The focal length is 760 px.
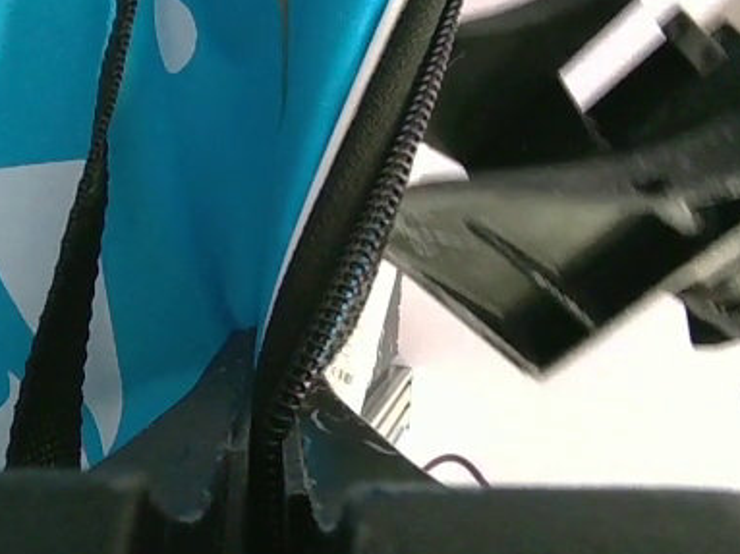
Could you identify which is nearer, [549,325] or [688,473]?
[549,325]

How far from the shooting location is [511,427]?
0.92 meters

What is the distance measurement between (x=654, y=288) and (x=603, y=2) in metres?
0.12

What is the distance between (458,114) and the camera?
11.61 inches

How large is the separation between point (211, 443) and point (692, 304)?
0.805ft

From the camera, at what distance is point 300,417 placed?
0.11 metres

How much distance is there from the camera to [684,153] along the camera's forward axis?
0.666 ft

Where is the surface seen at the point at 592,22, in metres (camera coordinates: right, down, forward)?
(0.079, -0.092, 0.279)

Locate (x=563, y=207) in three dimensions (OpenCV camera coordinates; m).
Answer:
(0.050, -0.019, 0.207)

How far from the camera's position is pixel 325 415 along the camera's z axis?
107 millimetres

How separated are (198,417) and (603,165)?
0.15m

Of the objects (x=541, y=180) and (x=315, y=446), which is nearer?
(x=315, y=446)

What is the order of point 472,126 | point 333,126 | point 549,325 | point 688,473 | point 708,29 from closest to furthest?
1. point 333,126
2. point 549,325
3. point 708,29
4. point 472,126
5. point 688,473

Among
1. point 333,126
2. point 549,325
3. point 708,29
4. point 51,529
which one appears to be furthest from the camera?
point 708,29

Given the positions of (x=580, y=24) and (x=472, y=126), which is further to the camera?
(x=472, y=126)

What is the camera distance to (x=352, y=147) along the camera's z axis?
118 mm

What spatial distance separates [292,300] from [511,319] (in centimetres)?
12.5

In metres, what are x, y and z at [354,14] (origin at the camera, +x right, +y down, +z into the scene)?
(-0.003, -0.042, 0.119)

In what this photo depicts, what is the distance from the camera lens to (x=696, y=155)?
20.1cm

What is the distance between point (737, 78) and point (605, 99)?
0.186 feet

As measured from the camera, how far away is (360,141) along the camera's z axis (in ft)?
0.39

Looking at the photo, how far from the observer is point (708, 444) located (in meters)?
0.86

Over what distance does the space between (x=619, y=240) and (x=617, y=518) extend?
0.615 feet
